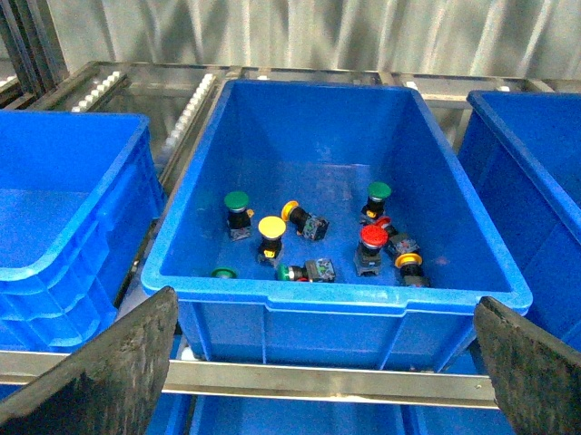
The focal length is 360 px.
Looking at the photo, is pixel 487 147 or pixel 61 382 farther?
pixel 487 147

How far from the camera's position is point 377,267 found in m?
0.535

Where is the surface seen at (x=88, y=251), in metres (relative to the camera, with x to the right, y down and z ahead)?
(-0.224, 0.032, 0.401)

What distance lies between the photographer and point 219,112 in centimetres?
58.3

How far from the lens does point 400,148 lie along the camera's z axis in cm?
69.1

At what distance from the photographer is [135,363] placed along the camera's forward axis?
0.248ft

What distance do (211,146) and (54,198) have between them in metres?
0.368

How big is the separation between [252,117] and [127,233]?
0.353 meters

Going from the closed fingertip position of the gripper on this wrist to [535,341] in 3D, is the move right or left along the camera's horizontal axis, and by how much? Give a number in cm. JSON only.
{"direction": "right", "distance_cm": 4.5}

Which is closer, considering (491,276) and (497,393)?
(497,393)

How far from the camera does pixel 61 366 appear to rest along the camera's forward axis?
6.9cm

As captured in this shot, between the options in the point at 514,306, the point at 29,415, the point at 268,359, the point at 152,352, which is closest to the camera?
the point at 29,415

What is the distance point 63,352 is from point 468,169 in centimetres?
68.4

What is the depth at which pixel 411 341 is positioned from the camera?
38.8 centimetres

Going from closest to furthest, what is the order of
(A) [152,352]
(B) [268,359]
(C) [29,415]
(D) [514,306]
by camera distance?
(C) [29,415], (A) [152,352], (D) [514,306], (B) [268,359]

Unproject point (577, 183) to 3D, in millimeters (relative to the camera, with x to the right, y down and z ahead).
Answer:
(595, -82, 741)

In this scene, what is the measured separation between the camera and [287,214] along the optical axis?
62.8cm

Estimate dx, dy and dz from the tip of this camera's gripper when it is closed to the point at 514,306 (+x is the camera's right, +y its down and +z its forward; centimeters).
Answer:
(18.6, 5.2, 21.1)

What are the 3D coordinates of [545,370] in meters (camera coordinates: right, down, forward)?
(0.054, 0.031, 0.075)

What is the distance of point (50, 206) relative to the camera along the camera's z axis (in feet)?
2.139

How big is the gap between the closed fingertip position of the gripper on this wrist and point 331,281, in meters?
0.418

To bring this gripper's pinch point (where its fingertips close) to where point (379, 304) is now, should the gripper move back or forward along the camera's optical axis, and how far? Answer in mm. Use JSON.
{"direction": "forward", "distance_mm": 213}

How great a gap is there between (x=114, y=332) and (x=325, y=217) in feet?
1.901

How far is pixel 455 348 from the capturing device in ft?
1.254

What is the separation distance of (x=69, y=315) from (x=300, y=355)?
0.842 feet

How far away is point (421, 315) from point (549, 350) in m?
0.291
